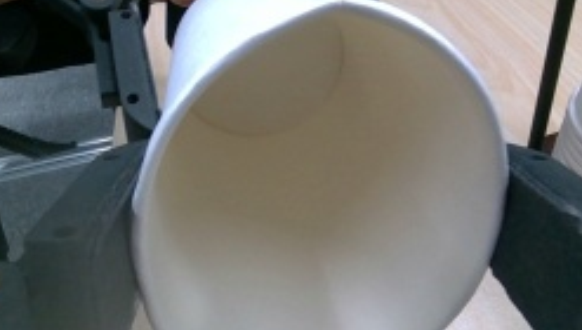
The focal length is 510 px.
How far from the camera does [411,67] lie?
0.095m

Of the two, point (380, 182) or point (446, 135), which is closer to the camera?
point (446, 135)

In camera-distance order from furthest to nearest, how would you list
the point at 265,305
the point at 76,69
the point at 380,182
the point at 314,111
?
the point at 76,69, the point at 314,111, the point at 380,182, the point at 265,305

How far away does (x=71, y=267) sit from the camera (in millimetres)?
64

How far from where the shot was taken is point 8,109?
5.184 feet

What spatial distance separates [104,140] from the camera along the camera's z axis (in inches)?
54.92

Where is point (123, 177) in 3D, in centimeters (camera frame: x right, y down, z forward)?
(-2.7, 0.2, 8.2)

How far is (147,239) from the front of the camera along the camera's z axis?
7.9 centimetres

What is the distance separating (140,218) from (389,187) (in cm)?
6.3

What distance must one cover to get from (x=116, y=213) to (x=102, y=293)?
0.038ft

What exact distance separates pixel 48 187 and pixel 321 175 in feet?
4.271

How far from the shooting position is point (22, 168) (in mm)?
1344

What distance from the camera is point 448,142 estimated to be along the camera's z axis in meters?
0.096

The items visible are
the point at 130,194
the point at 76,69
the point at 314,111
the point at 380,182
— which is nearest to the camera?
the point at 130,194

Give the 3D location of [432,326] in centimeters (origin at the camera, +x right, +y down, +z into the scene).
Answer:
(2.5, 2.9, 9.4)

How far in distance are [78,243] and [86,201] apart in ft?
0.041

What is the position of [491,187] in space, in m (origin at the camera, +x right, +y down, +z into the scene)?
(0.034, 0.004, 0.089)

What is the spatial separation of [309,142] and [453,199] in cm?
7.0

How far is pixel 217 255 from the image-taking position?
0.354 feet

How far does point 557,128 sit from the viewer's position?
0.292m

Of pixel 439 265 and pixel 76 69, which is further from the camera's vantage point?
pixel 76 69

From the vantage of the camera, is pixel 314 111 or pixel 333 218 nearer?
pixel 333 218

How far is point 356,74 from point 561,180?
0.072 m
